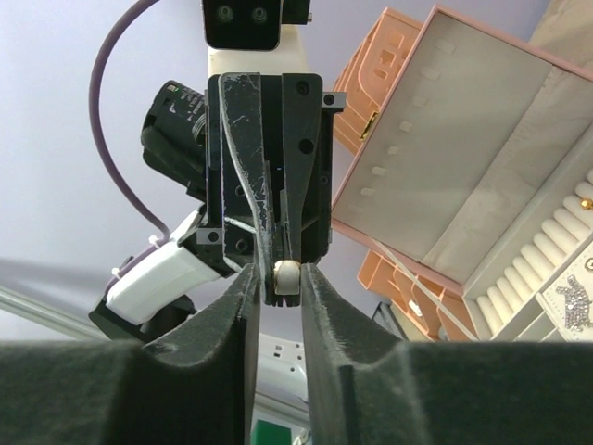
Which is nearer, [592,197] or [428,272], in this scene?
[592,197]

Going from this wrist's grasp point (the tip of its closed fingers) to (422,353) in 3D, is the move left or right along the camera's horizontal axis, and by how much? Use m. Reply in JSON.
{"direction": "right", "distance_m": 0.017}

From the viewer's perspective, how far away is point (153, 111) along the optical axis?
0.284 m

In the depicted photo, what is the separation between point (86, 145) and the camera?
0.758m

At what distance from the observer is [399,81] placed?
1.217ft

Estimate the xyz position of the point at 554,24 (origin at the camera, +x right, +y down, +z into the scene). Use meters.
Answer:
(0.405, -0.311, 0.643)

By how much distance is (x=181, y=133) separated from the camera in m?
0.287

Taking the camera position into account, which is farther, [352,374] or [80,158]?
[80,158]

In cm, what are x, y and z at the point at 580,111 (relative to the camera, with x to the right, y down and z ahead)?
(24.3, -9.5, 35.0)

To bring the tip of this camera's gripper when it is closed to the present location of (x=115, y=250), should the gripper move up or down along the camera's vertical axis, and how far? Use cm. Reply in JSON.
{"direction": "down", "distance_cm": 4.0}

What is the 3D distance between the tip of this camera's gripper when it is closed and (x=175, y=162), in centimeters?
18.5

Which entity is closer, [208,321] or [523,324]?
[208,321]

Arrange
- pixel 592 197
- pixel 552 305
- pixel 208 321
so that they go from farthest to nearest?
pixel 592 197 > pixel 552 305 > pixel 208 321

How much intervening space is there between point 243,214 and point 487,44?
276 mm

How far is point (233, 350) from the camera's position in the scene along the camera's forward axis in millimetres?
73

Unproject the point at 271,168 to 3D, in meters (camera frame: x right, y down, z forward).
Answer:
(-0.013, -0.026, 0.196)

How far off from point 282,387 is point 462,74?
423 millimetres

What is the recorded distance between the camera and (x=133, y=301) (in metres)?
0.447

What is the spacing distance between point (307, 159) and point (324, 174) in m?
0.039

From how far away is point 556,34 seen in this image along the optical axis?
62.6 centimetres

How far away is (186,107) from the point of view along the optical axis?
0.940 ft

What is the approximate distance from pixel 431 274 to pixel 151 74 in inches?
23.75

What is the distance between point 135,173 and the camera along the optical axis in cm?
77.1

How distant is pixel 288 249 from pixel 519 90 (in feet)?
0.998

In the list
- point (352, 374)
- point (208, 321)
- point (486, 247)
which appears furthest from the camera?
point (486, 247)

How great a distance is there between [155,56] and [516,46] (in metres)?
0.604

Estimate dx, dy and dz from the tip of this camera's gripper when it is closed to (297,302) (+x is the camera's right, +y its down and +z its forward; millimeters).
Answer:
(7, 13, 5)
